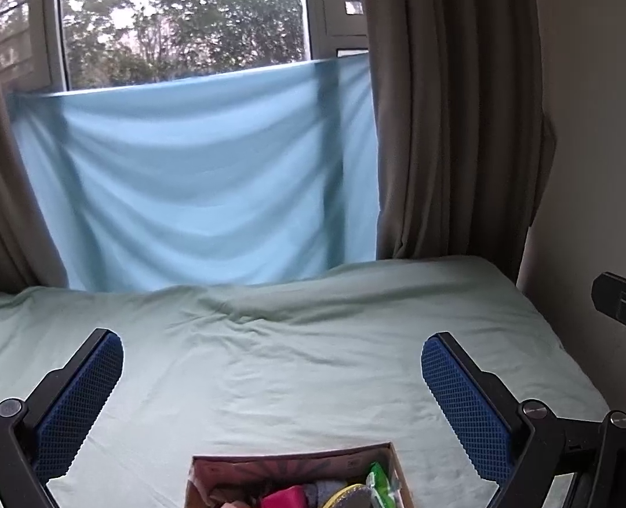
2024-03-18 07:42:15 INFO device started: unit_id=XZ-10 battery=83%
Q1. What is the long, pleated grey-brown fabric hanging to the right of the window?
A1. A curtain

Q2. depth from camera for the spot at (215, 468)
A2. The range from the camera to the spot at (215, 468) is 49.2 cm.

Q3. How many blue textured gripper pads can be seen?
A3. There are two blue textured gripper pads.

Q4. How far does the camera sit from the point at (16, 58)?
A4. From where the picture was taken, the point at (16, 58) is about 86.5 cm away.

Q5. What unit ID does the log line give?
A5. The unit ID is XZ-10.

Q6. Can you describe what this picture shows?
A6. A robot gripper with two blue pads is held over a bed with a pale green sheet, with an open box of items at the bottom and a curtained window partly covered by light blue cloth behind.

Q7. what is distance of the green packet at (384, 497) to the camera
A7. Seen from the camera, the green packet at (384, 497) lies at a depth of 44.2 cm.

